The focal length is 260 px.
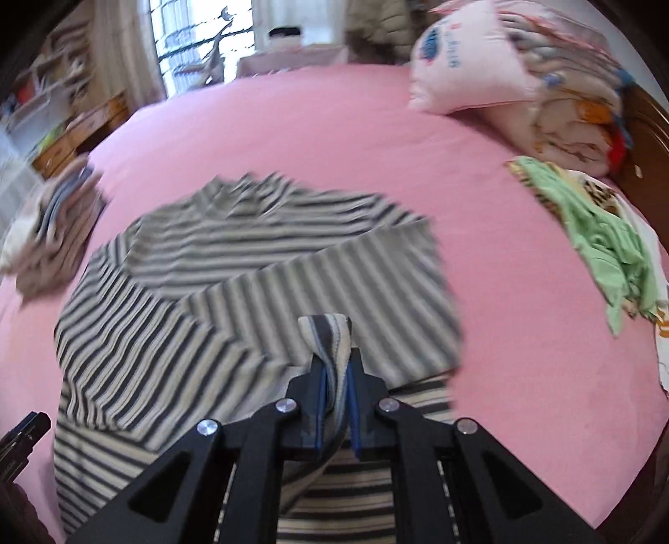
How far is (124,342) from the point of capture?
19.2 cm

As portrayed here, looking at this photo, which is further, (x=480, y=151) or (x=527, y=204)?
(x=480, y=151)

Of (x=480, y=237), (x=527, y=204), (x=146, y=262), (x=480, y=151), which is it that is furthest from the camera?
(x=480, y=151)

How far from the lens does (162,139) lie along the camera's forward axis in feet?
1.62

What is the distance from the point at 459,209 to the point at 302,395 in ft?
1.10

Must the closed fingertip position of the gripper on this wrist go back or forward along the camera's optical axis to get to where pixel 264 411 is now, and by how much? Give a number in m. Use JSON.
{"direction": "back", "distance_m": 0.058}

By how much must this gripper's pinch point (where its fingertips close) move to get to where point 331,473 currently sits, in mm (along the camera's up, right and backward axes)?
(-95, -4, -19)

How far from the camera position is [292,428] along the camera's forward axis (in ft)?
0.22

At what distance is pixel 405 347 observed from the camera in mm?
198

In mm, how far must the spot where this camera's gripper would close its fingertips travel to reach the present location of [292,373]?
75

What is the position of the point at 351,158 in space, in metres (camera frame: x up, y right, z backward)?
(0.211, 0.025, -0.381)

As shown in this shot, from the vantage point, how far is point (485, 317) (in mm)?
225

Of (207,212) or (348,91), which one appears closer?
(207,212)

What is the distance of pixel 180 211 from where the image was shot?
0.30 m

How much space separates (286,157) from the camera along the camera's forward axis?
380mm

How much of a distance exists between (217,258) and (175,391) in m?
0.15

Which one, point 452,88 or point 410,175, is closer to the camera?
point 410,175

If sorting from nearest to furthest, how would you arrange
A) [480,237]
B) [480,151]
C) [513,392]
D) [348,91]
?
[513,392]
[480,237]
[480,151]
[348,91]

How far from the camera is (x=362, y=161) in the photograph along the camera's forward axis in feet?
1.24

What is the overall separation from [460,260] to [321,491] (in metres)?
0.27

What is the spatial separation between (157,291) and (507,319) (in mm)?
374

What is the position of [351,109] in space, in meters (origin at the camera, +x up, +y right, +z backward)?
(0.449, 0.038, -0.532)

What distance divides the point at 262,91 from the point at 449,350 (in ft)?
3.17

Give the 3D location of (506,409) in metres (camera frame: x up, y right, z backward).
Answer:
(-0.106, 0.151, -0.171)

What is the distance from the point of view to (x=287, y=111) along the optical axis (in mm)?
521

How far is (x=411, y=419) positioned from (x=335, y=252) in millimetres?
208

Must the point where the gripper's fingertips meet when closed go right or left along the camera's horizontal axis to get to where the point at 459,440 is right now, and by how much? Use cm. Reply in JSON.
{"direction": "right", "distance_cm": 3.3}
